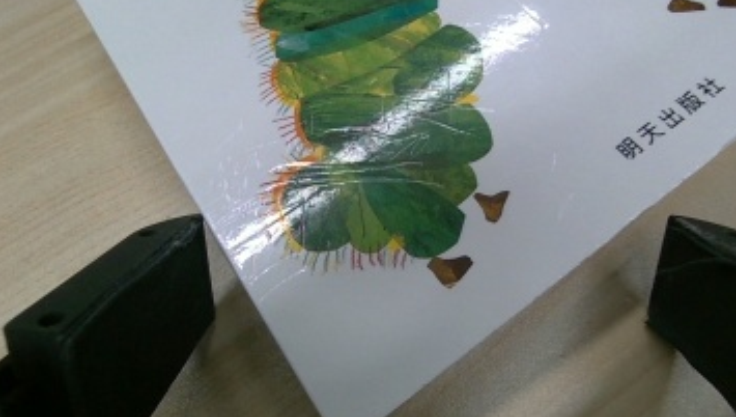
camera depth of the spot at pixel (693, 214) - 10.3 centimetres
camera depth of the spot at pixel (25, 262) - 10.7 centimetres
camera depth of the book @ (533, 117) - 8.4 centimetres
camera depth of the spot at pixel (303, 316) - 7.6 centimetres
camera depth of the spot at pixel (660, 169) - 8.2 centimetres
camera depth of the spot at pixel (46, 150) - 12.0 centimetres
